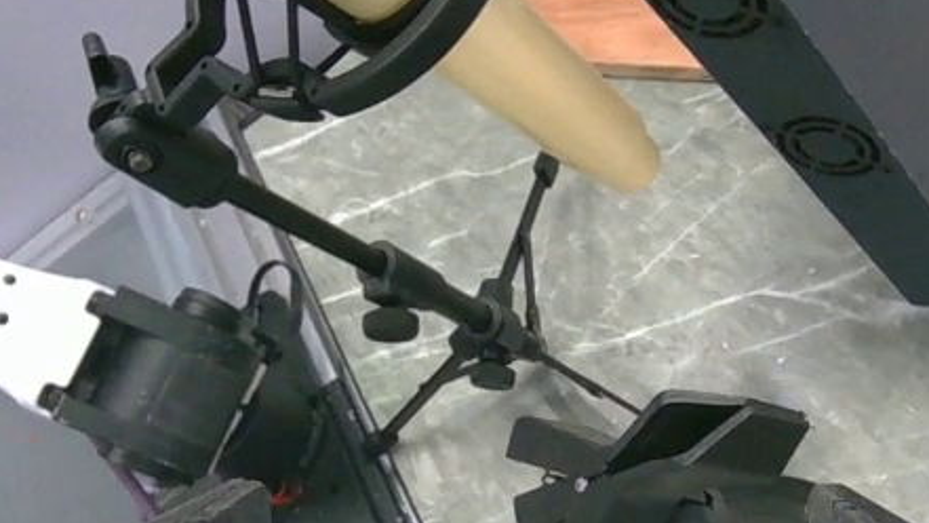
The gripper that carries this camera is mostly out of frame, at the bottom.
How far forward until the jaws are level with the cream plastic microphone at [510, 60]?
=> 160 mm
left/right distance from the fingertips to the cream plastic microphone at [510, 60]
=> 12 mm to the left
